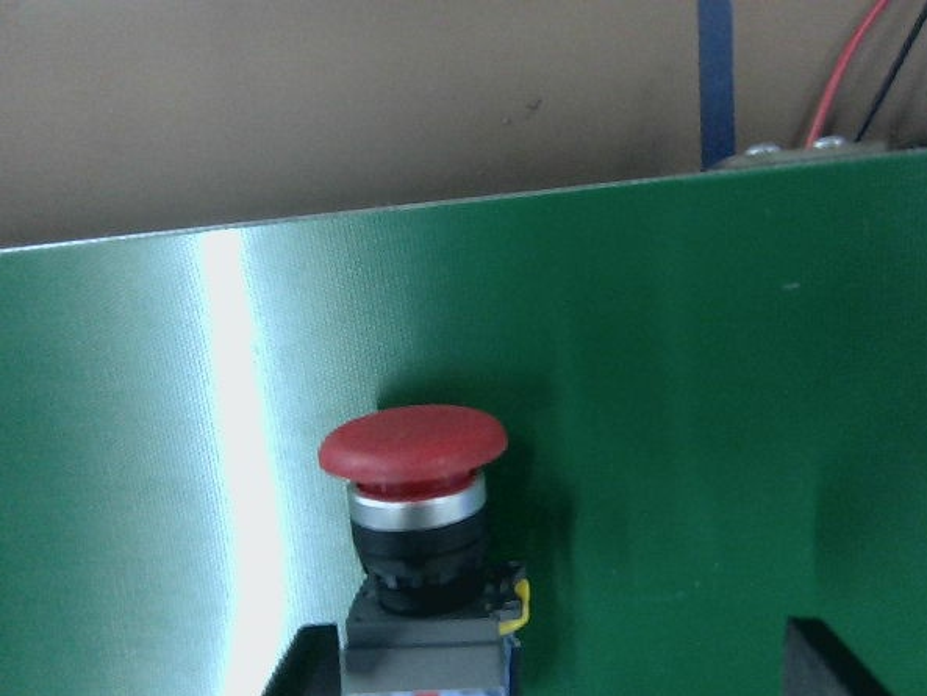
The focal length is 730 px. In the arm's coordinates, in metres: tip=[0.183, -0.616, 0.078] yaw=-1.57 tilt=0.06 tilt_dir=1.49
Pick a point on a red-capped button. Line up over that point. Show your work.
Red-capped button: at (425, 449)
Spot straight below the gripper: (556, 611)
Gap right in the picture: about -0.025 m
Gap up in the picture: about 0.045 m
Picture right, in the arm's axes = (cos(yaw), sin(yaw)) = (cos(-1.57), sin(-1.57)) = (0.001, -1.000)
Picture up, in the arm's axes = (-sin(yaw), cos(yaw)) = (1.000, 0.001)
Move = gap right * picture right + gap up * picture up = -0.025 * (0.001, -1.000) + 0.045 * (1.000, 0.001) = (0.045, 0.025) m
Goal = tip + move = (0.183, -0.616) + (0.045, 0.025) = (0.228, -0.591) m
Distance to move = sqrt(0.045^2 + 0.025^2) = 0.051 m
Lined up already (within 0.02 m)? 0.051 >= 0.02, so no
